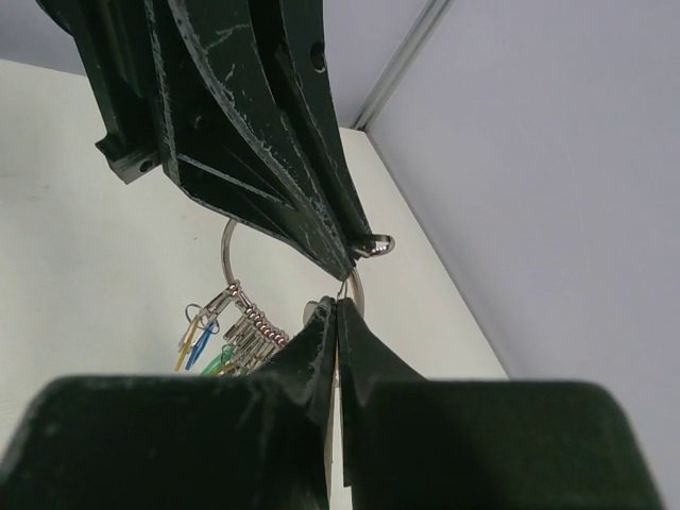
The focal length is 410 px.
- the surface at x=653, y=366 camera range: 20.5 inches.
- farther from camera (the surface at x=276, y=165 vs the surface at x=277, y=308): The surface at x=277, y=308.
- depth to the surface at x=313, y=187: 5.8 inches.
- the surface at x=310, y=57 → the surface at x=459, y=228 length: 25.9 inches.
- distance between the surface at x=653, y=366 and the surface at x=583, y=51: 17.2 inches.
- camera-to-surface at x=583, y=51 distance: 22.7 inches.
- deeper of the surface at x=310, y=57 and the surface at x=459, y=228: The surface at x=459, y=228.
